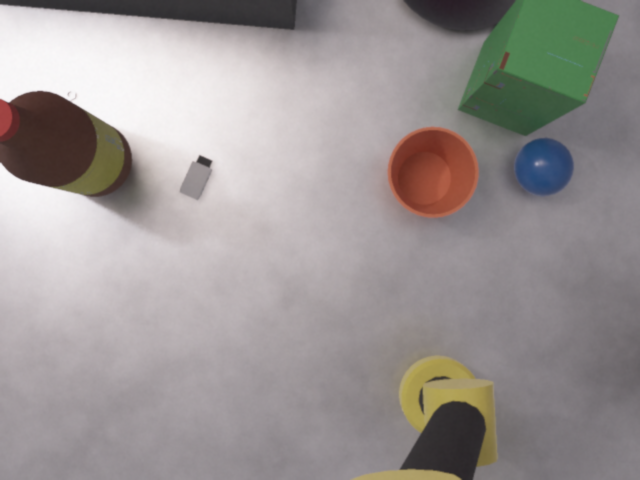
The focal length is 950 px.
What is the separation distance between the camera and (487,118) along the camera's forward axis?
93.7 cm

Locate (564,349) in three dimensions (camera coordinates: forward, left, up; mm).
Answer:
(950, -244, -109)

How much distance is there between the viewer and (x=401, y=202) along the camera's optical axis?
87.4cm

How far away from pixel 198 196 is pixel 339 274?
0.160 metres

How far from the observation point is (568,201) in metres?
0.952

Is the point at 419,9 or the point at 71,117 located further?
the point at 419,9

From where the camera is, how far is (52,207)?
3.123 ft

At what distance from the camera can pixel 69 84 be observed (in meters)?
0.953

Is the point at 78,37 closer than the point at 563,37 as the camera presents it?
No

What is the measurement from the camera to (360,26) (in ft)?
3.129

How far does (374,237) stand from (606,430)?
301 millimetres

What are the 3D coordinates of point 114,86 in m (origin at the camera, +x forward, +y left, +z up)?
(0.953, 0.206, 0.154)

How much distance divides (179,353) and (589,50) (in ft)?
1.590

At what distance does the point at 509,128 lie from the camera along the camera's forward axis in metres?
0.944

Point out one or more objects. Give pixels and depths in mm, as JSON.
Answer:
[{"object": "box", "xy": [538, 63], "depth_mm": 736}, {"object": "cup", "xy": [433, 172], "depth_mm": 948}]

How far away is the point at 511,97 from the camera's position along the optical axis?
81.2 centimetres

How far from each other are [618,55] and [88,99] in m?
0.533
